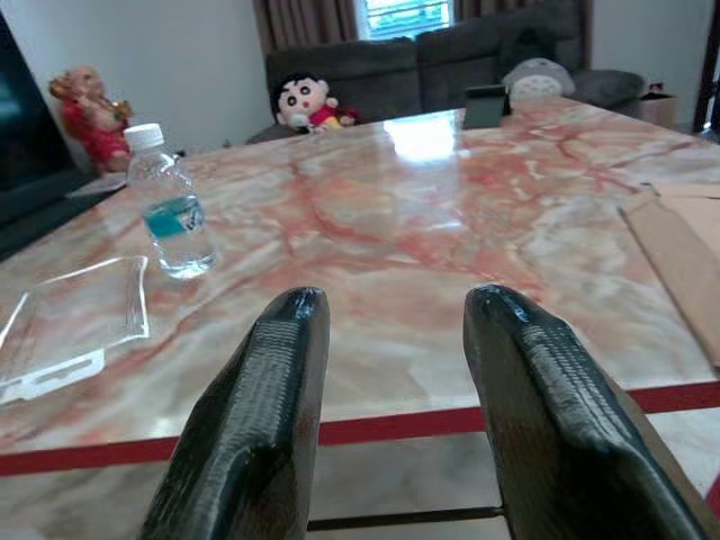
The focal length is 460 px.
The depth of point x=348, y=299 is 347 mm.
The distance between the lens and point x=305, y=253 is 435 mm.
Point x=305, y=253 and point x=414, y=320 sit about 162 mm from each other.
